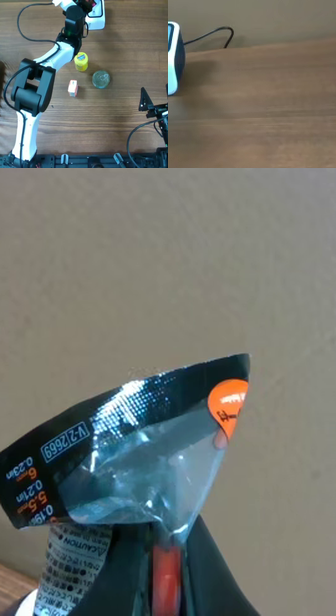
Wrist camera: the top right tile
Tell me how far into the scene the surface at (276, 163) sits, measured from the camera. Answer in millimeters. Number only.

361

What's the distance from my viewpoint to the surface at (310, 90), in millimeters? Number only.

475

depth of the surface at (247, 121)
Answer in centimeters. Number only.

43.3

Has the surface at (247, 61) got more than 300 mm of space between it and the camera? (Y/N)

Y

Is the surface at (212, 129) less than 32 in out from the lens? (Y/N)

Y

